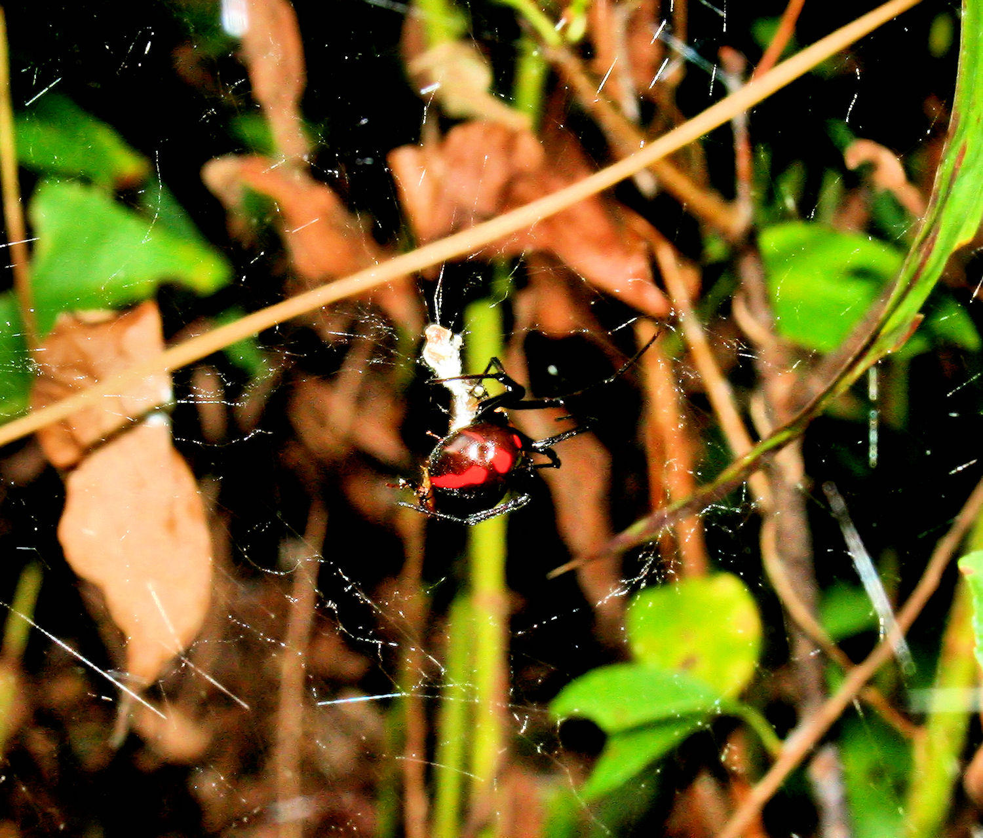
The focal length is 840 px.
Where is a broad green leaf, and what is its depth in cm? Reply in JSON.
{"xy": [843, 288], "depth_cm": 8.5}
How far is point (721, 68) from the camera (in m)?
0.09
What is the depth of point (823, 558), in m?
0.10
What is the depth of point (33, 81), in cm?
8.9
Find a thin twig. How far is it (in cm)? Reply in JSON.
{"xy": [674, 449], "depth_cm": 10.0}
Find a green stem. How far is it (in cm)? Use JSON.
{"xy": [487, 586], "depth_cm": 9.9}
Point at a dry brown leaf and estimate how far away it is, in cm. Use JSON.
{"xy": [126, 488], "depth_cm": 9.2}
